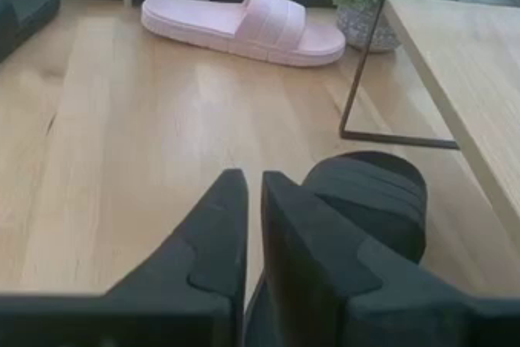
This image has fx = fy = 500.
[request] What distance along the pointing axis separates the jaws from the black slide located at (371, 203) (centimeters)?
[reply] Something like 18.9 centimeters.
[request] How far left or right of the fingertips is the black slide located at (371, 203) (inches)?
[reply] That's 3.8 inches right.
